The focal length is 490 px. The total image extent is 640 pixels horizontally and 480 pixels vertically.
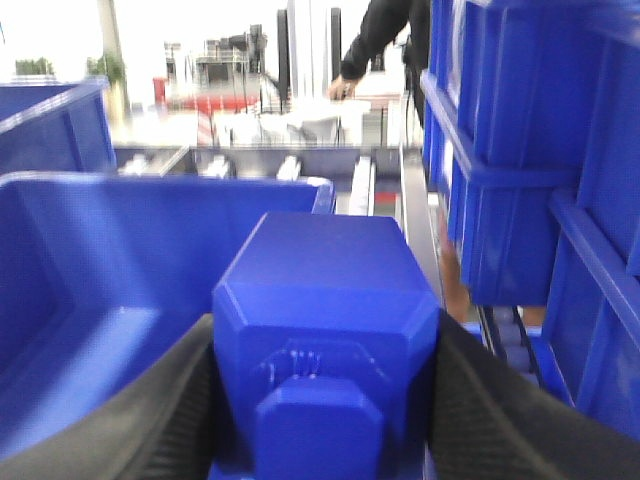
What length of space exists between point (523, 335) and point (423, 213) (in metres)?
0.248

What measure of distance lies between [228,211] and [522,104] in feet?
1.003

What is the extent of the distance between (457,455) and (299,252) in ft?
0.176

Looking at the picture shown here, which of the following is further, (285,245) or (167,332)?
(167,332)

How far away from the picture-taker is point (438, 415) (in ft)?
0.317

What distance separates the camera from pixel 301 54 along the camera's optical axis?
2.283 meters

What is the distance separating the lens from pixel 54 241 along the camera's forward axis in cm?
55.5

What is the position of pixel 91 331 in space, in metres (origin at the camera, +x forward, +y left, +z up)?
(0.561, 0.256, -0.121)

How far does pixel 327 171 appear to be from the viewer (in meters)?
1.030

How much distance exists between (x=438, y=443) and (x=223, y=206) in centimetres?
43.7

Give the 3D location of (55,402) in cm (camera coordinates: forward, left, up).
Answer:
(47.0, 24.8, -16.8)

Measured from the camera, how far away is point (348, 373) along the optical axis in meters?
0.090

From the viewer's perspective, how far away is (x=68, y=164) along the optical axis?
83.2 cm

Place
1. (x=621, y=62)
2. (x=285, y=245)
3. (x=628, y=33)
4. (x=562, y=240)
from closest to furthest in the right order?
(x=285, y=245), (x=628, y=33), (x=621, y=62), (x=562, y=240)

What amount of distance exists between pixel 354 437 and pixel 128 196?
0.481 meters

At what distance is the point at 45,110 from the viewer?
2.492 feet

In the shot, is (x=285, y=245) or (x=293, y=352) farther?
(x=285, y=245)

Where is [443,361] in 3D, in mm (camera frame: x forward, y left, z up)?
(96, -24, -27)

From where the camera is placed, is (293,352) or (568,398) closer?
(293,352)

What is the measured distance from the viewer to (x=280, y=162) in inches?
41.15

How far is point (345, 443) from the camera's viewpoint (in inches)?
3.46

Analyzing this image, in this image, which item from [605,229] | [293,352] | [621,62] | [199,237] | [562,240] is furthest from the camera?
[199,237]

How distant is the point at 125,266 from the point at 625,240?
48.7cm
